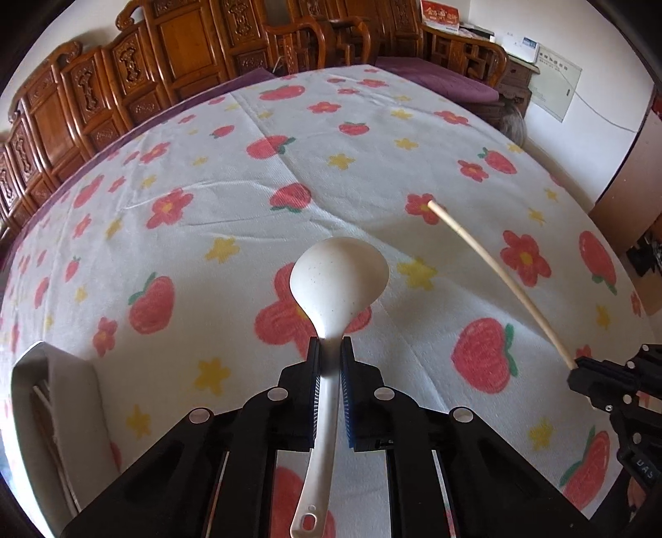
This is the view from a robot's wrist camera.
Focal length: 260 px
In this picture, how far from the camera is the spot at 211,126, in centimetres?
29.4 centimetres.
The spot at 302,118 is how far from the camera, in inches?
11.0 inches.
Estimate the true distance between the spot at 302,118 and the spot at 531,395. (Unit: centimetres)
37.1 centimetres.
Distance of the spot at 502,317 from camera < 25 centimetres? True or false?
True.
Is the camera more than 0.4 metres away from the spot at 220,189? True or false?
False.
